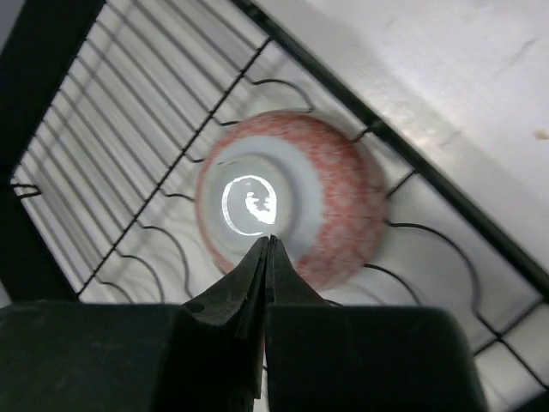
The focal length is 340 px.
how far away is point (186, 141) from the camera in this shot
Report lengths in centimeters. Looks like 27.2 centimeters.
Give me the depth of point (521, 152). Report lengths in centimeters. Close to 18.6 centimeters.
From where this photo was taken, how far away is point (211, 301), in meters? About 0.079 meters from the camera.
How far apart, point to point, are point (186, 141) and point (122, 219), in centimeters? approx 9.8 centimeters
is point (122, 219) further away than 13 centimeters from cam yes
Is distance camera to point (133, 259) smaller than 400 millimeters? yes
